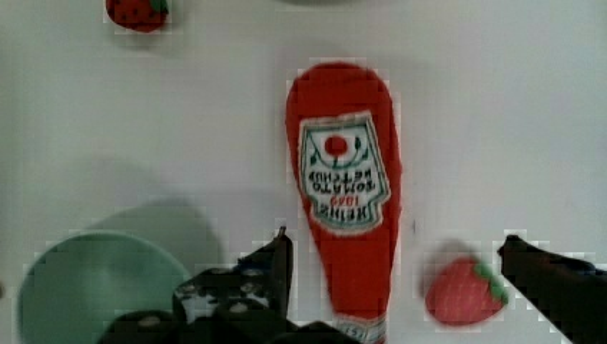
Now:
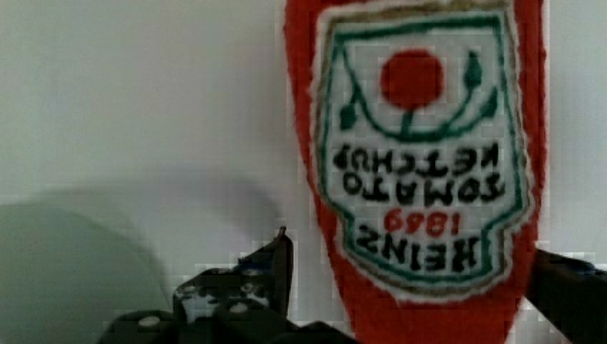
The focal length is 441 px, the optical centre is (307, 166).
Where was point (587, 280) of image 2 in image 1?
on the gripper
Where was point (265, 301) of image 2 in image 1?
on the gripper
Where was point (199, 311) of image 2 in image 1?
on the gripper
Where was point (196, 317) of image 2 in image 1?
on the gripper
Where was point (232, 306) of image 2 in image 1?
on the gripper
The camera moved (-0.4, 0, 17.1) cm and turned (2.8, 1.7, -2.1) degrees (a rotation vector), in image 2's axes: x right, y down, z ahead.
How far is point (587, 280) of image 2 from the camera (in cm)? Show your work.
Same point in image 1: it moves with the camera, so can't triangulate
Estimated depth ≈ 12.2 cm
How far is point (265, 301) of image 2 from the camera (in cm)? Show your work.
Same point in image 1: it moves with the camera, so can't triangulate
Estimated depth ≈ 10.9 cm
